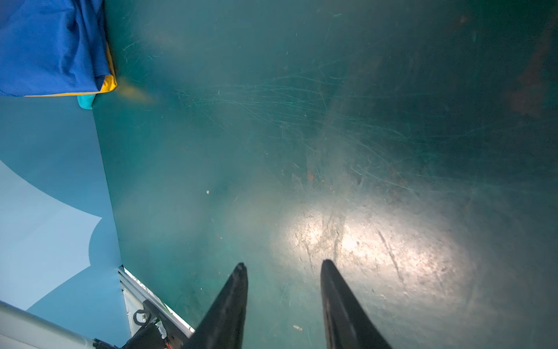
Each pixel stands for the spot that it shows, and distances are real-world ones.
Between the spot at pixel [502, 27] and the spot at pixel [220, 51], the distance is 226 mm.
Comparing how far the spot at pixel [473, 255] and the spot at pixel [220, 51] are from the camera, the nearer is the spot at pixel [473, 255].
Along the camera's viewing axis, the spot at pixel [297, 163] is 185 mm out.
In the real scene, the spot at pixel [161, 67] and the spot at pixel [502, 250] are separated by 408 mm, point to point.
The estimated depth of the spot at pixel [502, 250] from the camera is 114 mm.
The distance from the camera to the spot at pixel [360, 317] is 66 mm.
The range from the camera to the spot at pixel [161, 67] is 299 mm.
